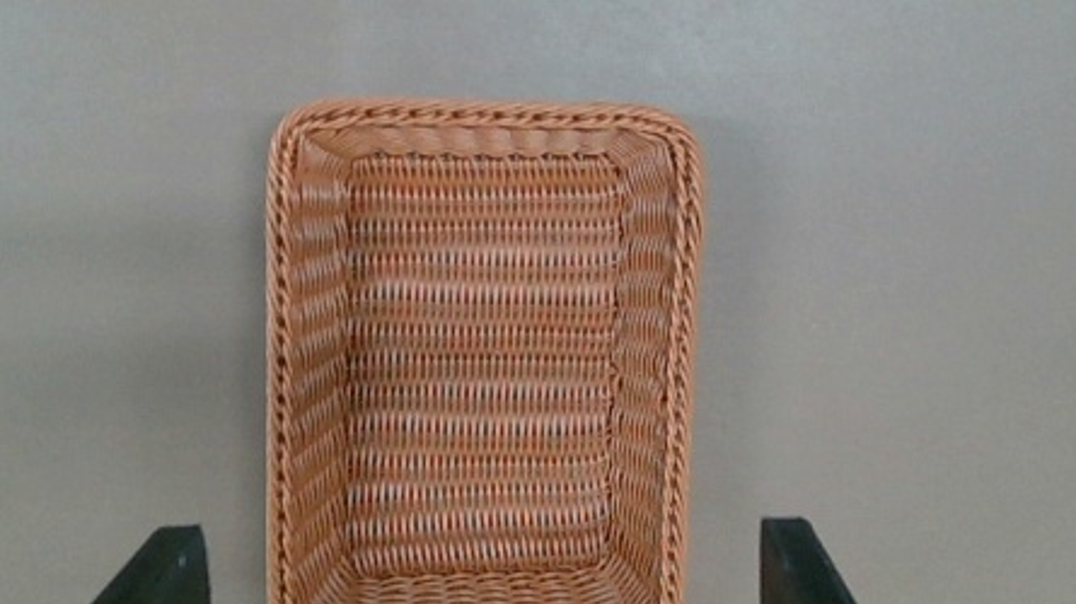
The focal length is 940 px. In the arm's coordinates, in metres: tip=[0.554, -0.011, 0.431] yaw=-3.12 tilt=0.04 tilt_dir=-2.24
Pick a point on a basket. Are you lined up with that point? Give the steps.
Basket: pixel (484, 264)
Spot straight below the gripper: (506, 235)
Gap right in the image: about -0.014 m
Gap up in the image: about -0.018 m
Image right, in the arm's axes = (cos(yaw), sin(yaw)) = (cos(-3.12), sin(-3.12)) = (-1.000, -0.022)
Image up, in the arm's axes = (-sin(yaw), cos(yaw)) = (0.022, -1.000)
Move = gap right * image right + gap up * image up = -0.014 * (-1.000, -0.022) + (-0.018) * (0.022, -1.000) = (0.014, 0.018) m
New position = tip + move = (0.554, -0.011) + (0.014, 0.018) = (0.568, 0.007) m
Length of the move = sqrt(0.014^2 + 0.018^2) = 0.023 m
Lined up (within 0.02 m)? 0.023 >= 0.02, so no
